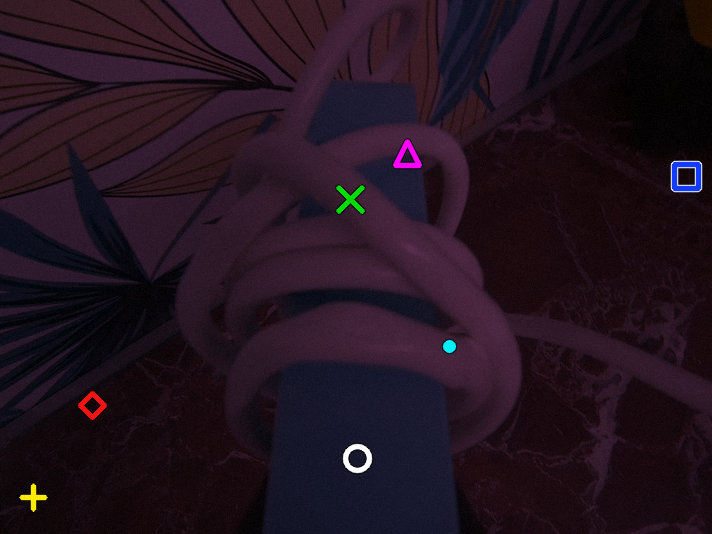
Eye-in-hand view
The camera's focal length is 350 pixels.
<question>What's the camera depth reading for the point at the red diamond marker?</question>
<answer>404 millimeters</answer>
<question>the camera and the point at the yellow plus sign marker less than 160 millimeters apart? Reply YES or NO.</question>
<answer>NO</answer>
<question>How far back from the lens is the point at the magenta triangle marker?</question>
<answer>88 millimeters</answer>
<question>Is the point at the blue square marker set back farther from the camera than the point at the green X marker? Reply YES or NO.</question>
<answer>YES</answer>
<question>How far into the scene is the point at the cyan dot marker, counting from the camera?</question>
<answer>68 millimeters</answer>
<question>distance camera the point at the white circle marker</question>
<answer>61 millimeters</answer>
